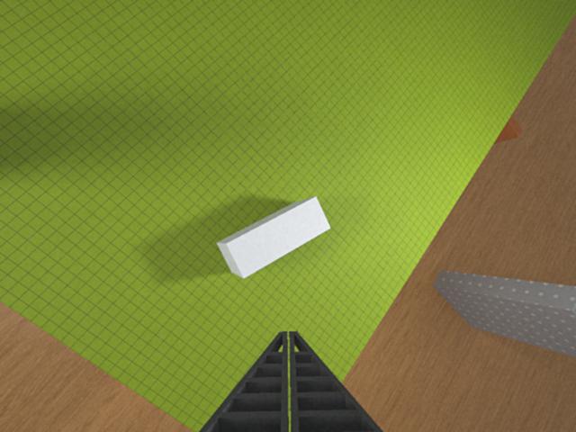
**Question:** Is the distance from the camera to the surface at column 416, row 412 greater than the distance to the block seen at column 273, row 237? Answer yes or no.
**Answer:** Yes

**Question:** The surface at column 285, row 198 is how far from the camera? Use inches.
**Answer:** 20 in

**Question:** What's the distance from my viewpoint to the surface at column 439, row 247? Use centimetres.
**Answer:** 178 cm

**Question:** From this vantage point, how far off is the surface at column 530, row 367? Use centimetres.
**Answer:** 200 cm

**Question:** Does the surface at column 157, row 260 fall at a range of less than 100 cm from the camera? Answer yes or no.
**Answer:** Yes

